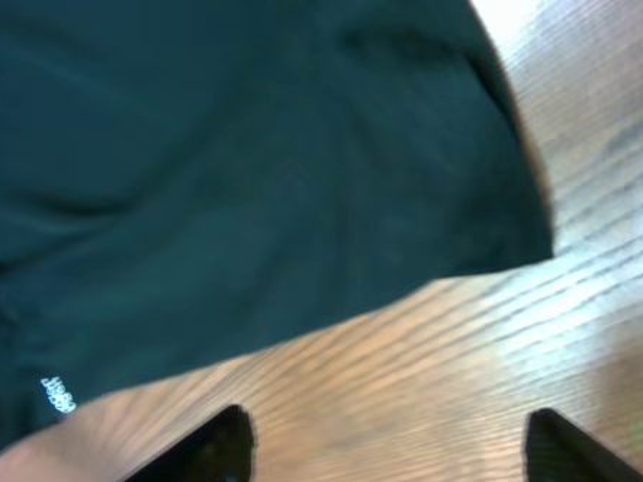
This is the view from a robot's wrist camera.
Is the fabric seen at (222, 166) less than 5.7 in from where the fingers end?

no

